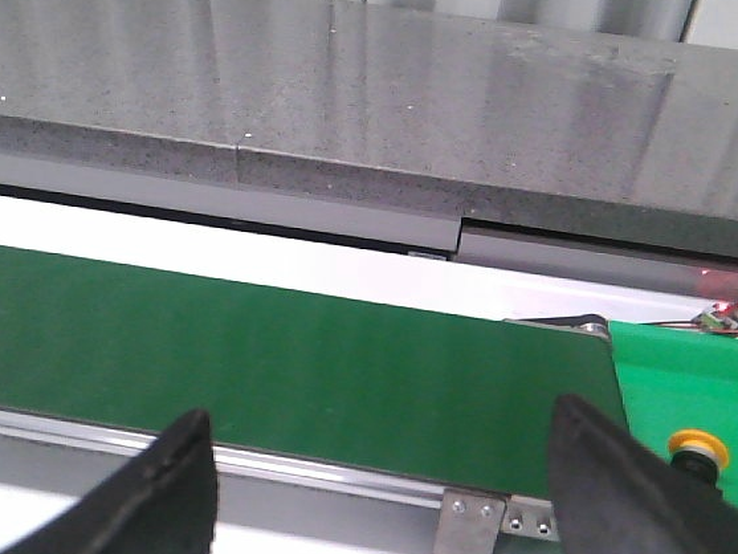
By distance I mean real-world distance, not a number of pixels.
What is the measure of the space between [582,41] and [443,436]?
0.851 meters

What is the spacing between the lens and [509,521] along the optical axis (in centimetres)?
35.6

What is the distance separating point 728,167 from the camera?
26.28 inches

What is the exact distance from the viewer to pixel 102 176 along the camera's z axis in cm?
65.5

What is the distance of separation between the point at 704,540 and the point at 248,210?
0.613 metres

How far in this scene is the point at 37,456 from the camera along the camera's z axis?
1.423 feet

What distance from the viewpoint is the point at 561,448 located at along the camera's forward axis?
105mm

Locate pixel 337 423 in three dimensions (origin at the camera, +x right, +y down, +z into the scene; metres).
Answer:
(-0.019, 0.086, 0.385)

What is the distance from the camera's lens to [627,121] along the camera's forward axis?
2.482 ft

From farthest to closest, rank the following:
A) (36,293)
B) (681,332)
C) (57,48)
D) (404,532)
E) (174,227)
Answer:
(57,48), (174,227), (681,332), (36,293), (404,532)

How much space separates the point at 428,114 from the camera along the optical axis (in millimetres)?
717

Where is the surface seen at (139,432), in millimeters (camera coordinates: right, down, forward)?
(-128, 87, 369)

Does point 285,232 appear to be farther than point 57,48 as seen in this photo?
No

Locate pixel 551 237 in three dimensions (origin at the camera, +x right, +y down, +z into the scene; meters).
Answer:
(0.180, -0.038, 0.640)

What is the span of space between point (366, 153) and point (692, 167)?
331 mm

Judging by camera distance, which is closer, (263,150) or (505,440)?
(505,440)

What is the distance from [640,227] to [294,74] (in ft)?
1.421

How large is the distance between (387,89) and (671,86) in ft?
1.308

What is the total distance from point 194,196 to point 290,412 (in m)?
0.336

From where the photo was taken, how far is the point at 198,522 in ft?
0.329

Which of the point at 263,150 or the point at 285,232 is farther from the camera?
the point at 285,232

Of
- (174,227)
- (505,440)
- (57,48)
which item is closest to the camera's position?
(505,440)

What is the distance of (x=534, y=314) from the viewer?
594 mm
